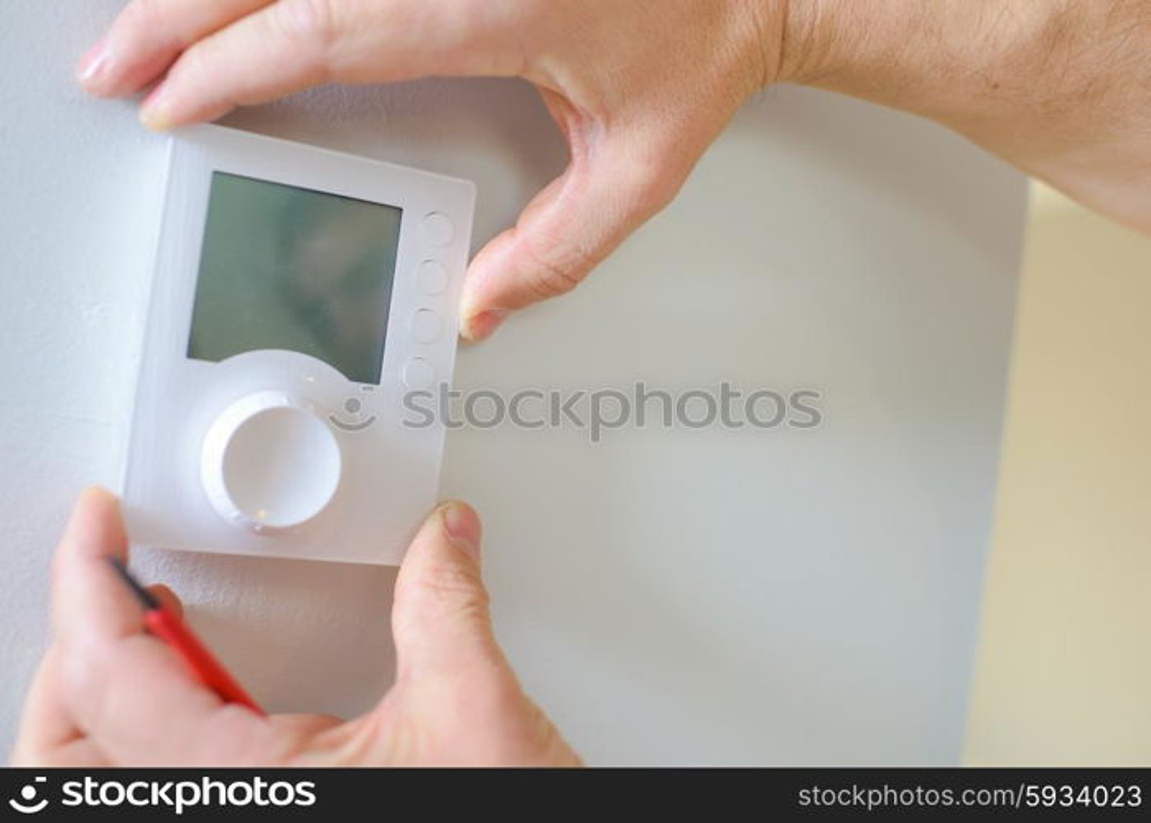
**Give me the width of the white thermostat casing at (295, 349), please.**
7.7 cm

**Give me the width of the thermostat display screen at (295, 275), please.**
4.9 cm

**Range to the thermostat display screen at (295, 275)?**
39.4 cm

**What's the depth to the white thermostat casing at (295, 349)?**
39.5 cm

